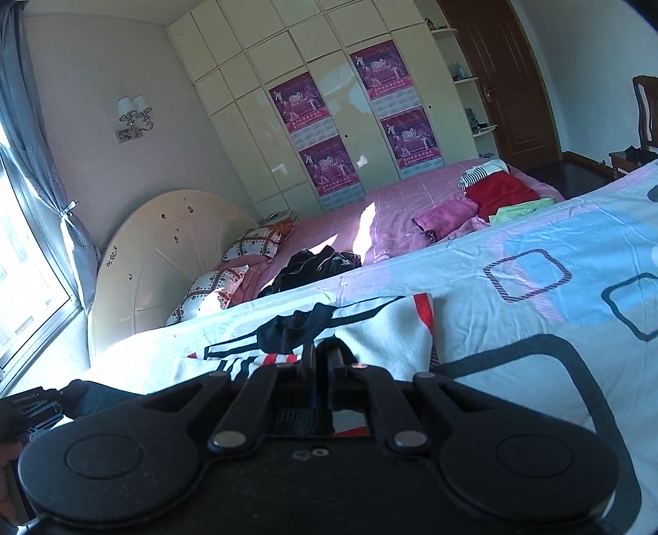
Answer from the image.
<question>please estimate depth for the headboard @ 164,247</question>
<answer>157 cm.</answer>
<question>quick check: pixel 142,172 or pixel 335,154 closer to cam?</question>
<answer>Pixel 142,172.</answer>
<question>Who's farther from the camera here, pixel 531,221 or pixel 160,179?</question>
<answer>Pixel 160,179.</answer>
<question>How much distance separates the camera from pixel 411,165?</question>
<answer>240 cm.</answer>
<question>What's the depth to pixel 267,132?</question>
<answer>241 cm.</answer>
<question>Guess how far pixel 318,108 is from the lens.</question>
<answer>226 cm.</answer>
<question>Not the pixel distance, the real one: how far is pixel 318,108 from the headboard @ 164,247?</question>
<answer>165 cm.</answer>
